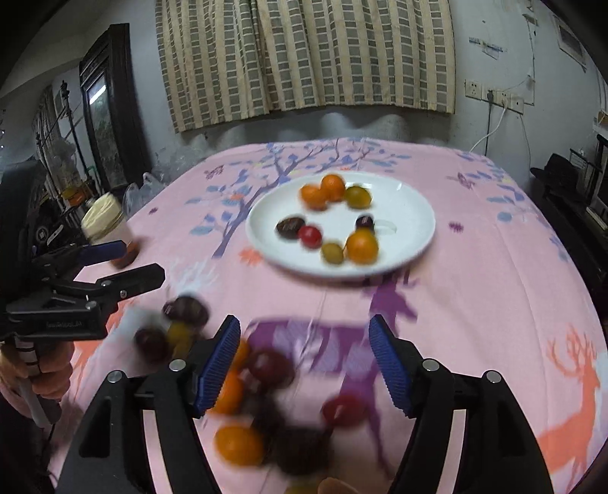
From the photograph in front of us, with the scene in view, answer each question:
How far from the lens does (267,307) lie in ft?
0.78

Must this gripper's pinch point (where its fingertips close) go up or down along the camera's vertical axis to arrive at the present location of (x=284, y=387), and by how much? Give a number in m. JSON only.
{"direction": "down", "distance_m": 0.069}

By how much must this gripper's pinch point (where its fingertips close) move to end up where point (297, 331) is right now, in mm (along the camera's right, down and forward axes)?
(-9, 31, 81)

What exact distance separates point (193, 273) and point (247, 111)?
0.86 m

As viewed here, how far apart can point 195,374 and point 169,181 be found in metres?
1.41

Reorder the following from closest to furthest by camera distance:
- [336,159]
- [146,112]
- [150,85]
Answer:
[336,159] < [150,85] < [146,112]

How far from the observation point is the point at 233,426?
12.7 cm

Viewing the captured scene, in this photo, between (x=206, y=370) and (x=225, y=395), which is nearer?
(x=206, y=370)

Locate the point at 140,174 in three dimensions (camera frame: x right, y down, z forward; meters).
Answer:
(-1.148, -0.583, 1.251)

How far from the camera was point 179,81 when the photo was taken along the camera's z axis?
0.87 meters

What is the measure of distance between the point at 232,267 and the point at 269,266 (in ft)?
0.16

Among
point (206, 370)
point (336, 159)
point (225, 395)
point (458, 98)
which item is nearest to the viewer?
point (206, 370)

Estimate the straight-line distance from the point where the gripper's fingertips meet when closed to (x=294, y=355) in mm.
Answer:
80

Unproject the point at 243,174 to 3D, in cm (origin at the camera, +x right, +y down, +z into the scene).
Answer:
(-14.6, -19.9, 51.7)

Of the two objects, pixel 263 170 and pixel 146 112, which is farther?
pixel 146 112

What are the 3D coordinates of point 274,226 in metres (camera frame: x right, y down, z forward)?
(-0.044, -0.047, 0.336)

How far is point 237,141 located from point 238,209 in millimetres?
929

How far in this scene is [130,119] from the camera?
1.00m

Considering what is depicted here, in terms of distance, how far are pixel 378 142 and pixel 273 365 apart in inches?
24.65

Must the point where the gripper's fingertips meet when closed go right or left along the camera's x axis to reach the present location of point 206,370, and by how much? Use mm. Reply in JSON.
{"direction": "left", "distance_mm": 37}

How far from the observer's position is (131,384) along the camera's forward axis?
6.1cm

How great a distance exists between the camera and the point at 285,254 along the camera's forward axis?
289 mm

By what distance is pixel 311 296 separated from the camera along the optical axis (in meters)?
0.24

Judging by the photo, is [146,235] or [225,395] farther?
[146,235]

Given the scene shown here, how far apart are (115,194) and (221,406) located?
6.330ft

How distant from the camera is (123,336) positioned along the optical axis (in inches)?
8.67

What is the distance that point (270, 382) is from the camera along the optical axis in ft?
0.52
